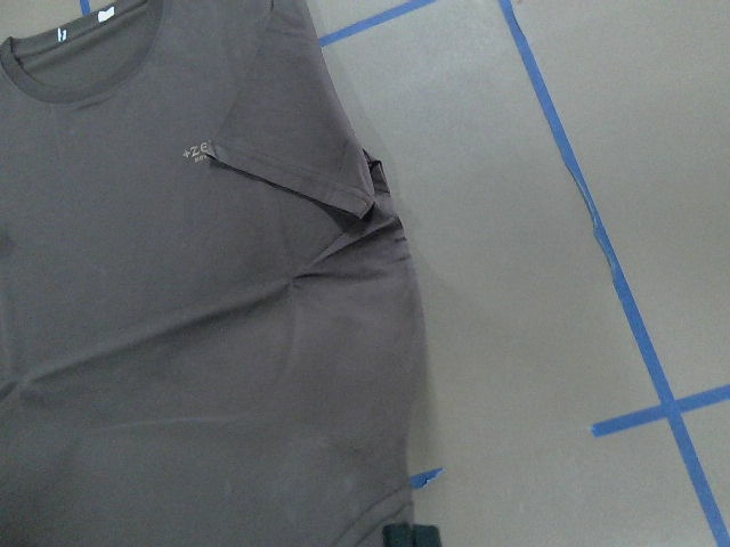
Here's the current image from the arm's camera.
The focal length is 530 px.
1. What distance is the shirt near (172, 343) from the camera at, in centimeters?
around 47.2 cm
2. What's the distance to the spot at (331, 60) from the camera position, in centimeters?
around 49.5 cm
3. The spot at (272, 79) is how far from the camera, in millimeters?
around 501 mm
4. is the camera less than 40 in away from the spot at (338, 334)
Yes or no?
yes
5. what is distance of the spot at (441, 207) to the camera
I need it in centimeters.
around 45.1 cm
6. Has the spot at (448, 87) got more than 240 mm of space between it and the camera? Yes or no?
yes
